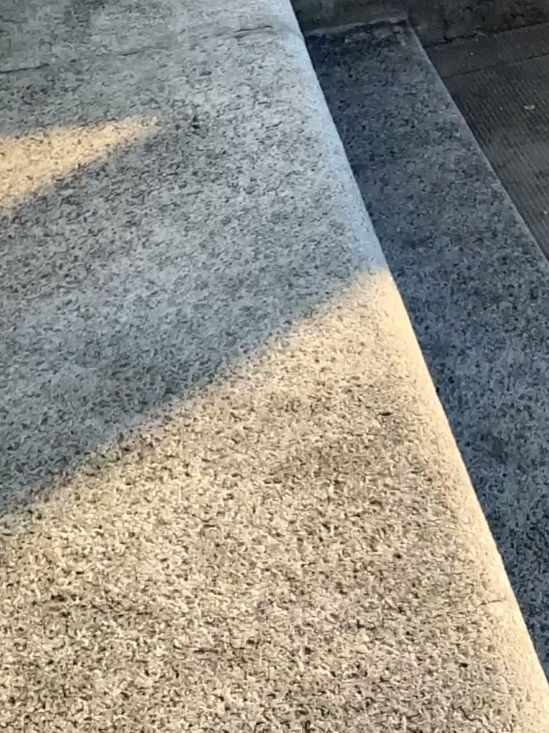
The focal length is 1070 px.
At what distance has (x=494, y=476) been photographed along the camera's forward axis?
5.50ft

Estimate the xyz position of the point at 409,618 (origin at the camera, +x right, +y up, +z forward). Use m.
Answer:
(0.11, -0.20, 0.84)

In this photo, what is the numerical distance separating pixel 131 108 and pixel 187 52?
20 cm

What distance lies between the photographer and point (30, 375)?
1.15m

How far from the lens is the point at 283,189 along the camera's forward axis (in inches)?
54.1

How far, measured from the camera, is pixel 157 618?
34.6 inches

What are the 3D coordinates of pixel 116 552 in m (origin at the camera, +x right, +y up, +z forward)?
(-0.14, -0.16, 0.94)

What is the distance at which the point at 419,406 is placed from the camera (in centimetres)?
103

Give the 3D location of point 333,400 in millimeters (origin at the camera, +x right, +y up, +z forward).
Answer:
(58, -34, 1054)

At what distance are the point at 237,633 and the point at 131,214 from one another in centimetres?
68

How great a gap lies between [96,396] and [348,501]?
0.31m

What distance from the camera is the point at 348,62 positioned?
2.99m

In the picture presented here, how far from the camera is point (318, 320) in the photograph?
3.79ft

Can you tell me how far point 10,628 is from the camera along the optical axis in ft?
2.93

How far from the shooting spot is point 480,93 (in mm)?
2945
